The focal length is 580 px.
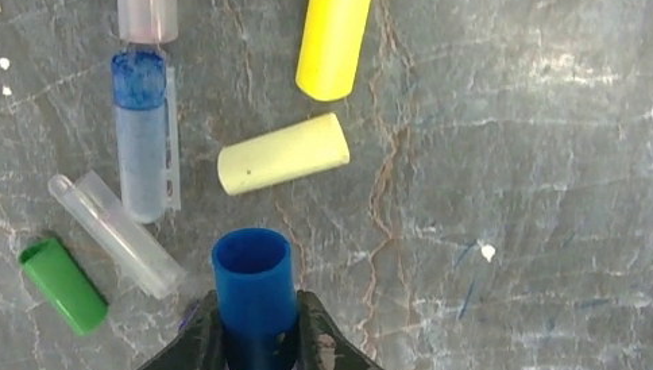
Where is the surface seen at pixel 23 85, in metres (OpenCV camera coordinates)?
(-0.077, -0.025, 0.143)

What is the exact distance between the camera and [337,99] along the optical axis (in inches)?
5.49

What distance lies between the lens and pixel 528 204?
0.15m

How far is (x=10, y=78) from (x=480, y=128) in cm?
11.6

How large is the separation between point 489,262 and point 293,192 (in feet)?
0.18

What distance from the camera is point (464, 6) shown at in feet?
0.42

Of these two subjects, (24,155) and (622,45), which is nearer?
(622,45)

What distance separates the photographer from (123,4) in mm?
122

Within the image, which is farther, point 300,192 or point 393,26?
point 300,192

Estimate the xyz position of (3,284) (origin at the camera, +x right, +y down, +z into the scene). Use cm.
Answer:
(-10.4, 3.2, 17.6)

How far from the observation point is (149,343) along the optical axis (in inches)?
7.25

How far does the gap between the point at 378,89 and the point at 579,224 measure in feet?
0.20

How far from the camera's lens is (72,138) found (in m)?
0.15

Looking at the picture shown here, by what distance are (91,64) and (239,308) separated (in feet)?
0.23

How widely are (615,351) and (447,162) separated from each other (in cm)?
7.8

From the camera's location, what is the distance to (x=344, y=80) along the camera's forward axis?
131 millimetres

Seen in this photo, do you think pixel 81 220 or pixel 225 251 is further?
pixel 81 220

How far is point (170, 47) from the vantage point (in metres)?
0.14

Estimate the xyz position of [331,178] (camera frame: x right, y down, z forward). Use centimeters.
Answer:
(0.1, -0.1, 15.0)

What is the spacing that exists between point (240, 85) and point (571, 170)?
8.1 centimetres

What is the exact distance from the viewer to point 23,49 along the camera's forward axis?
0.455 feet
